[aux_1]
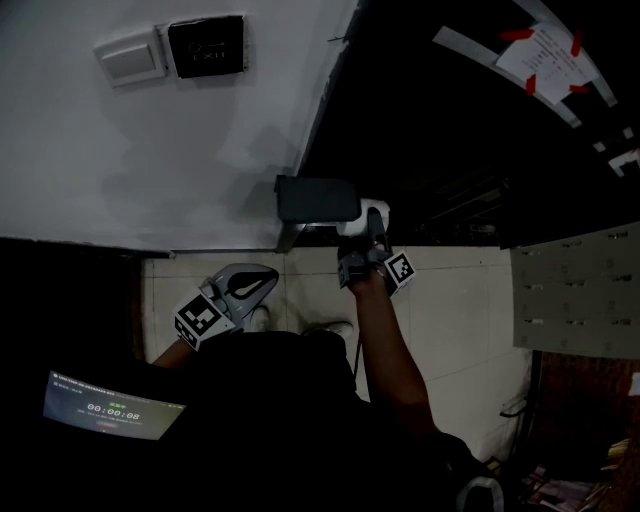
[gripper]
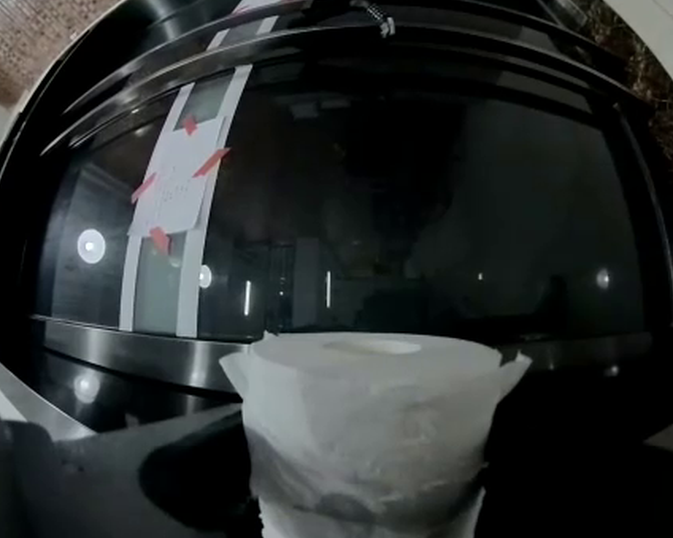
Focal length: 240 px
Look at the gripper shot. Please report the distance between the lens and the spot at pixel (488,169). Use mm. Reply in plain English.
I'd say 384 millimetres.
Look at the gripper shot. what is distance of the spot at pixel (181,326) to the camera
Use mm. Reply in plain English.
Looks like 427 millimetres.
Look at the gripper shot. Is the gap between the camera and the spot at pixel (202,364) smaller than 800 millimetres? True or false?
true
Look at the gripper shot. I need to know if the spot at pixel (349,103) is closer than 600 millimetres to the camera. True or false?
true
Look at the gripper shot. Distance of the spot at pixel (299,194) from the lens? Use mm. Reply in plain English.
Looks like 436 millimetres.
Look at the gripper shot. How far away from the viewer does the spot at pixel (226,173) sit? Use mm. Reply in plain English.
Around 482 millimetres.
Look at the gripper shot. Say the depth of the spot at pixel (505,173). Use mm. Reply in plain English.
377 millimetres.
